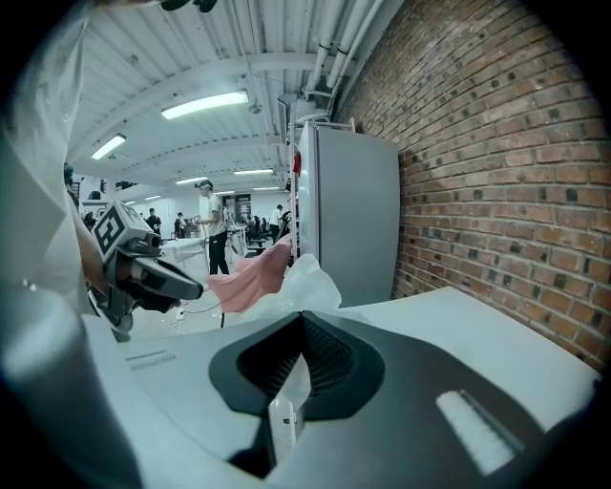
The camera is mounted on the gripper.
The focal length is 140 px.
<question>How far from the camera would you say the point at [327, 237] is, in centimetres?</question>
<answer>Roughly 73.8 cm.</answer>
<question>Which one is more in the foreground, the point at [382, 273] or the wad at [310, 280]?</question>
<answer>The wad at [310, 280].</answer>
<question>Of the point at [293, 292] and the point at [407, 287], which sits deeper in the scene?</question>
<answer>The point at [407, 287].</answer>
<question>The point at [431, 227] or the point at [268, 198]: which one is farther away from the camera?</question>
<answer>The point at [268, 198].</answer>
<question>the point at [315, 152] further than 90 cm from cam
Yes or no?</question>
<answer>No.</answer>
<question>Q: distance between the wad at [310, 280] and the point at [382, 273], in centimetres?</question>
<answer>Roughly 89.2 cm.</answer>
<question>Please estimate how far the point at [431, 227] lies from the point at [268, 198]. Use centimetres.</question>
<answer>Roughly 433.6 cm.</answer>
